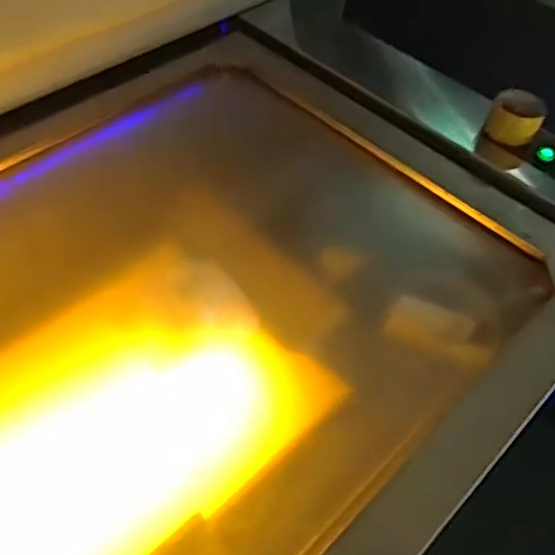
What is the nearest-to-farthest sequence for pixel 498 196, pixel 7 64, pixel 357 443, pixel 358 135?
pixel 7 64 < pixel 357 443 < pixel 498 196 < pixel 358 135

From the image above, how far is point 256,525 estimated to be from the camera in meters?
0.853

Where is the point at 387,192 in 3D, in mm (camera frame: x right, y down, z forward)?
(201, -155, 1103)

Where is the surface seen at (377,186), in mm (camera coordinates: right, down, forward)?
(182, -167, 1107)

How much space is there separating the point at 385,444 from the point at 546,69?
3.214ft

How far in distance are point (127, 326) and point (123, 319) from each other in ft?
0.060

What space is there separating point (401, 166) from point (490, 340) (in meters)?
0.355

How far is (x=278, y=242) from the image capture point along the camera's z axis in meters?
1.220

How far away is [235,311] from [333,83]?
47.6 cm

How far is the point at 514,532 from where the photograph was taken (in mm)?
1643

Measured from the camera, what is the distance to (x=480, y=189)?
1.003 meters

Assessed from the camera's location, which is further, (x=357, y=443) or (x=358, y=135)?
(x=358, y=135)

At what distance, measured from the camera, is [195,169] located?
3.912ft

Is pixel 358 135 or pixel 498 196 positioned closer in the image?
pixel 498 196

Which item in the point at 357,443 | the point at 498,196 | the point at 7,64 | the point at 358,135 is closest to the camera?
the point at 7,64

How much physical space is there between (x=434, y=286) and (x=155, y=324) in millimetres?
522

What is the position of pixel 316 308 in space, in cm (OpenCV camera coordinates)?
(8.0, 6.6, 124.2)

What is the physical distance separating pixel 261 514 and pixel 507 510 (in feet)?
3.534

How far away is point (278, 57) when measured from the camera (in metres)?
1.171

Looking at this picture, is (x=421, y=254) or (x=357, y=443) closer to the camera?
(x=357, y=443)

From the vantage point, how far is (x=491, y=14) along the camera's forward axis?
1.419m

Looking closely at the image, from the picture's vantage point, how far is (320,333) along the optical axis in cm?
125.2

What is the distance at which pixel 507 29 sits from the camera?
1400mm
